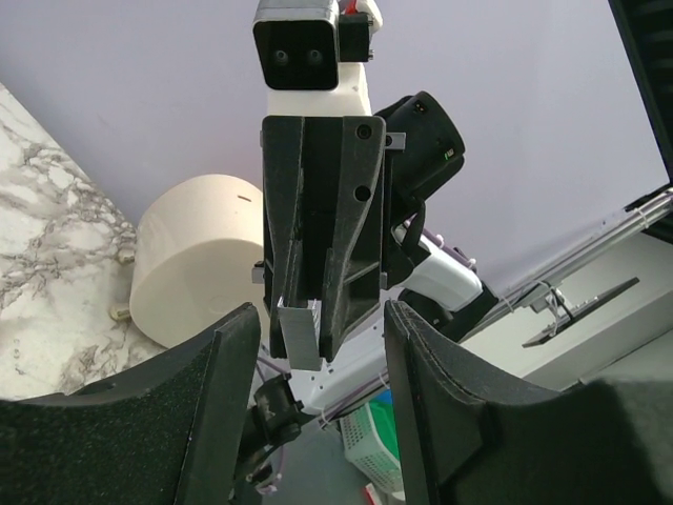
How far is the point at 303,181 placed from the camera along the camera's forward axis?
21.2 cm

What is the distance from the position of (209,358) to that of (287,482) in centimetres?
73.2

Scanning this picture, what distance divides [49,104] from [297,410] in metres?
0.690

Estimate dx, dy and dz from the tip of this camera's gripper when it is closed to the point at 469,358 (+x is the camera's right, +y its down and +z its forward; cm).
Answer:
(3.6, 0.4, -5.8)

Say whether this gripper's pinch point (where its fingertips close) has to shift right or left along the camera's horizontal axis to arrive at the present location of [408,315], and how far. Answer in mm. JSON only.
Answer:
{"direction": "right", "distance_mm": 28}

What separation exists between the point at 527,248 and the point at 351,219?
0.789 meters

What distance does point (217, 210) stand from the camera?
57.7 cm

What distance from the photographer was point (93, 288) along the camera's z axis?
58.5cm

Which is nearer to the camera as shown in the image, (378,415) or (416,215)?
(416,215)

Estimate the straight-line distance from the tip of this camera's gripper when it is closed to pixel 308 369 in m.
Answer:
0.030

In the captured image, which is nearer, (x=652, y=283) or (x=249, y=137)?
(x=249, y=137)

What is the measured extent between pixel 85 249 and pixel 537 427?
2.321ft

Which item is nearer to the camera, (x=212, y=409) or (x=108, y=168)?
(x=212, y=409)

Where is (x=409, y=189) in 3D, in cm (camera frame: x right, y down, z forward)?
(5.3, -5.2, 31.4)

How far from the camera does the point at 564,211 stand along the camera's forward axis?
0.851 meters

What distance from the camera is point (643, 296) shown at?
2.424 m

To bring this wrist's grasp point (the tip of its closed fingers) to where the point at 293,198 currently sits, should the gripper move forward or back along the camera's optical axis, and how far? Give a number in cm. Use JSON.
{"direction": "forward", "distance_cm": 4.8}

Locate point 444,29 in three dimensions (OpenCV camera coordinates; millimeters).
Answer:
(183, -402, 721)

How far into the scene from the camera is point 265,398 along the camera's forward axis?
0.614 m

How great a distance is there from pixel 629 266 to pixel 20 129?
3.040 meters

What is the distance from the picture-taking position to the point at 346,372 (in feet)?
1.899

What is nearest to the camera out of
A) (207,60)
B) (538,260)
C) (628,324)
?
(207,60)

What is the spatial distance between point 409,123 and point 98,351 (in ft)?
1.587

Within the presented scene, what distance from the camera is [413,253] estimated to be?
1.207ft

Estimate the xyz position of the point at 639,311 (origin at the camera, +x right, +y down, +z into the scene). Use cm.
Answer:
(175.8, 31.6, 239.4)

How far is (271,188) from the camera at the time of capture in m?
0.201

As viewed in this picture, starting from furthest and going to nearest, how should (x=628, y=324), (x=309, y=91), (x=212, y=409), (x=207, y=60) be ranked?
(x=628, y=324) > (x=207, y=60) > (x=309, y=91) > (x=212, y=409)
